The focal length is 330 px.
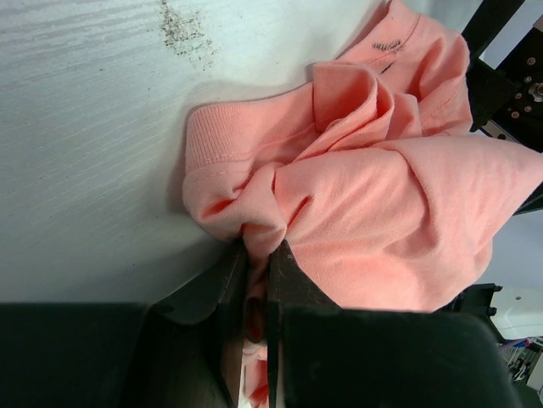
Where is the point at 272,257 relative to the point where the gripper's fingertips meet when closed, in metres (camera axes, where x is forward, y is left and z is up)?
(-0.030, -0.007, 0.000)

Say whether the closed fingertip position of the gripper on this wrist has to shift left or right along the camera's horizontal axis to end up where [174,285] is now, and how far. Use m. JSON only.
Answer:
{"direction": "left", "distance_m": 0.030}

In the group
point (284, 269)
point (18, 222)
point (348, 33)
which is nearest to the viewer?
point (18, 222)

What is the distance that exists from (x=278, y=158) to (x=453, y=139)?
0.098 metres

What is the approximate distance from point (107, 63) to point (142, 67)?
10mm

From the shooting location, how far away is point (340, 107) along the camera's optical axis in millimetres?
156

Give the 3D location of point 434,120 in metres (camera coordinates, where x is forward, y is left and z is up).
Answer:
(0.209, -0.106, 0.056)

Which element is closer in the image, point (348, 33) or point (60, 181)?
point (60, 181)

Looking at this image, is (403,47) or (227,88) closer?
(227,88)

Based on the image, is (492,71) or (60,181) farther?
(492,71)

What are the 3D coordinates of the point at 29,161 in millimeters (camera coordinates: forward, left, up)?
(76, 55, 11)

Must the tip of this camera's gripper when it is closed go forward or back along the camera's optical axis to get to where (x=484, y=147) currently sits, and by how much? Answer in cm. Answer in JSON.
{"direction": "forward", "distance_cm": 2.4}

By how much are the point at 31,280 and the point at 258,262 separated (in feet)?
0.230

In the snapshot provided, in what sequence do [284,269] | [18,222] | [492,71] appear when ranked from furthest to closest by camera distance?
[492,71], [284,269], [18,222]

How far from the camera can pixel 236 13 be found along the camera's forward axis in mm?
112

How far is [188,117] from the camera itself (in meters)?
0.108

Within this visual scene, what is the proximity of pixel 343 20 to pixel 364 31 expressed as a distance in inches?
1.03

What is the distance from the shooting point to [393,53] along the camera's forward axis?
19.2cm

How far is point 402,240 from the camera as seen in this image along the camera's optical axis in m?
0.166

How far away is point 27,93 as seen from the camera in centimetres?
7.2

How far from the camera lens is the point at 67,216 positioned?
0.087m

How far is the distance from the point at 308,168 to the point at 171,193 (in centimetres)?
5.5

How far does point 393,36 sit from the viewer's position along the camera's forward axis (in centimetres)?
18.8

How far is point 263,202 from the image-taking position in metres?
0.121

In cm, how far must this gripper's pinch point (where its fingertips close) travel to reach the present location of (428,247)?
8.8

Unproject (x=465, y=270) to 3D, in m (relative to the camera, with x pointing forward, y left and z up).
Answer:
(0.192, -0.115, -0.036)

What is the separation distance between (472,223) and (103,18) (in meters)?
0.187
